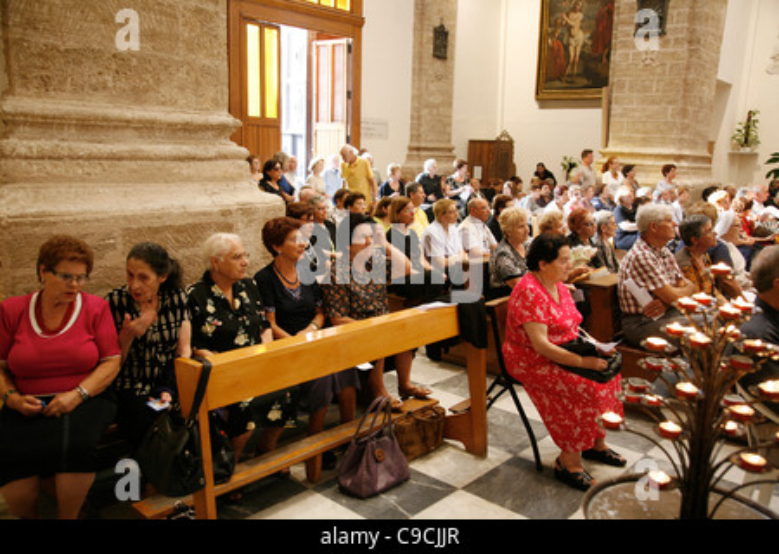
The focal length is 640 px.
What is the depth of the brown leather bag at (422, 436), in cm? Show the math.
Edges: (395, 433), (445, 417)
Physical size: about 28.6 cm
Size in pixels = sqrt((445 - 395)^2 + (433 - 417)^2) = 52 px
Depth = focal length * physical size / size in pixels = 640 * 28.6 / 52 = 352.0 cm
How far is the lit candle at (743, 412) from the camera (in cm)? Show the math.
Edges: (729, 412), (755, 412)
Physical size: about 8.1 cm
Size in pixels = 755 - 729 = 26 px
Depth = focal length * physical size / size in pixels = 640 * 8.1 / 26 = 199.4 cm
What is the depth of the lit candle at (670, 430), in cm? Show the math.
Edges: (657, 430), (682, 430)
Physical size: about 7.7 cm
Size in pixels = 682 - 657 = 25 px
Depth = focal length * physical size / size in pixels = 640 * 7.7 / 25 = 197.1 cm
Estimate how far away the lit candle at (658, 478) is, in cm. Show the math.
Edges: (648, 479), (672, 479)
Physical size: about 7.4 cm
Size in pixels = 672 - 648 = 24 px
Depth = focal length * physical size / size in pixels = 640 * 7.4 / 24 = 197.3 cm
